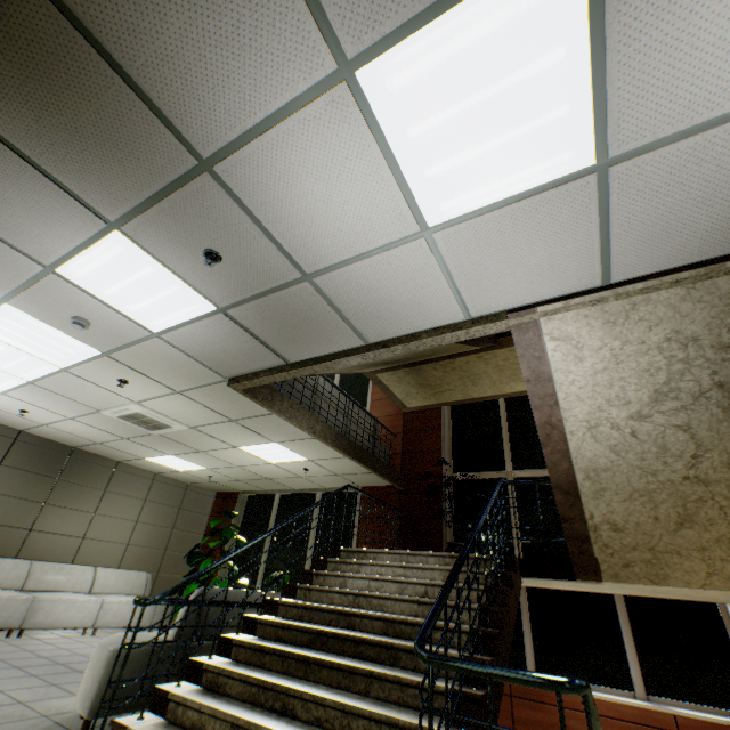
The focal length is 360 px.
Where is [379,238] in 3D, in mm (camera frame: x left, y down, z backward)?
(-98, -867, -2510)

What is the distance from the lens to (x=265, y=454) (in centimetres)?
712

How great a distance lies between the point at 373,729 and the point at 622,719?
4.65 m

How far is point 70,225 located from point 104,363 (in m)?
2.32

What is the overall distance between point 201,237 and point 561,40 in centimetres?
235

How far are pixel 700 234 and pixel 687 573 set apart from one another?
10.5 feet

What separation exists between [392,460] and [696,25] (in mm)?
7928

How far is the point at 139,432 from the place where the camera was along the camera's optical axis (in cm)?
672

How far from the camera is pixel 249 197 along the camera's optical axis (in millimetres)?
2338

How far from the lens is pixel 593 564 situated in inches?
150

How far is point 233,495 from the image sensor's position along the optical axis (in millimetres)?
10500

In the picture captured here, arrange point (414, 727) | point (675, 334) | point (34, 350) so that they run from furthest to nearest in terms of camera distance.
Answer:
point (34, 350), point (675, 334), point (414, 727)

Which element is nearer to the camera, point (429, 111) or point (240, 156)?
point (429, 111)

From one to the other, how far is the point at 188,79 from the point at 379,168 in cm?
104

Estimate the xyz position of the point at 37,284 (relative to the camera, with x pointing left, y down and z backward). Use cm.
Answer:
(297, -73, -330)

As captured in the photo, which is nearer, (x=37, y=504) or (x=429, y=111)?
(x=429, y=111)

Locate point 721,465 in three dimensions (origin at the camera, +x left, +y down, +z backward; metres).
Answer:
(-2.86, 0.81, -2.93)

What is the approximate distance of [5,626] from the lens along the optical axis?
603cm

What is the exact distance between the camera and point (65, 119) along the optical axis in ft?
6.65

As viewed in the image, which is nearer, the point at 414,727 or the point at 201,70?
the point at 201,70

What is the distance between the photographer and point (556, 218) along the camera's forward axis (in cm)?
225

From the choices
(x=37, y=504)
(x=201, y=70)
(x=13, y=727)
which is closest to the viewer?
(x=201, y=70)

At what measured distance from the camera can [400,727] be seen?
2.45 m
